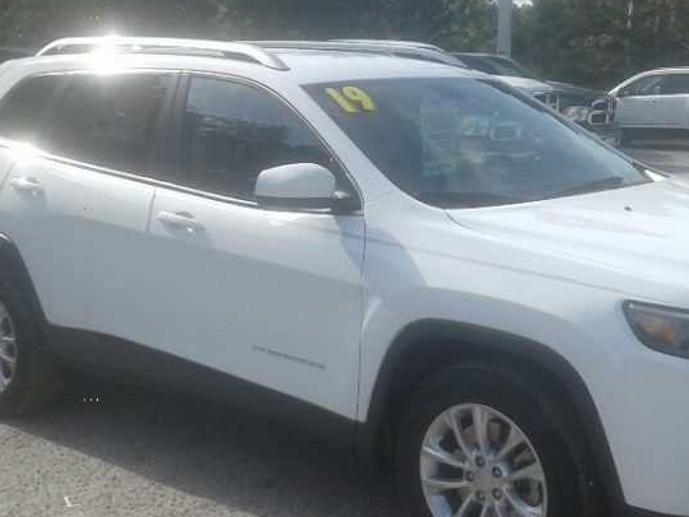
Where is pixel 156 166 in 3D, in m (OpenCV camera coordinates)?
(-0.79, -0.39, 4.81)

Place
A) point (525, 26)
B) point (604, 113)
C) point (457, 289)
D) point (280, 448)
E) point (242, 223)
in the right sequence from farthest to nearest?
point (525, 26) → point (604, 113) → point (280, 448) → point (242, 223) → point (457, 289)

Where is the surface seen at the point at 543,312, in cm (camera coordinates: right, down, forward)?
(61, 17, 342)

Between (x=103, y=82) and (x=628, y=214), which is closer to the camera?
(x=628, y=214)

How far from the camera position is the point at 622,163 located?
496 cm

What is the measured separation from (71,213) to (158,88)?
2.21 ft

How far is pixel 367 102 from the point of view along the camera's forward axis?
4.47m

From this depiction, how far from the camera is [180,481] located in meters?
4.79

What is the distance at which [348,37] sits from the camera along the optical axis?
34405 mm

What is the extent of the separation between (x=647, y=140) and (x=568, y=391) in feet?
70.3

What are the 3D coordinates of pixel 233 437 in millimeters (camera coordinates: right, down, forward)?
(-511, 832, 5329)

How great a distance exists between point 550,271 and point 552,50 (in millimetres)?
32234

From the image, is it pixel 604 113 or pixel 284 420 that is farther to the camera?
pixel 604 113

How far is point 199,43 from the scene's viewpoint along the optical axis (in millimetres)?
4942

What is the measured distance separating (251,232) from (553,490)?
1.54 meters

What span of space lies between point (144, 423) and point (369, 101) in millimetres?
2096

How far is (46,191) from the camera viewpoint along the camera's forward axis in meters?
5.22

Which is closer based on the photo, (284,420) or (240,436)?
(284,420)

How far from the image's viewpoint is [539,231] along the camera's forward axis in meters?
3.71

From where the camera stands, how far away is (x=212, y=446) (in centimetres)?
522

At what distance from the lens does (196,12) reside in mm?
33864

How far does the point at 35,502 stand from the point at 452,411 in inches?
74.1

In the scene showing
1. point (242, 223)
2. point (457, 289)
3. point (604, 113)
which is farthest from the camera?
point (604, 113)
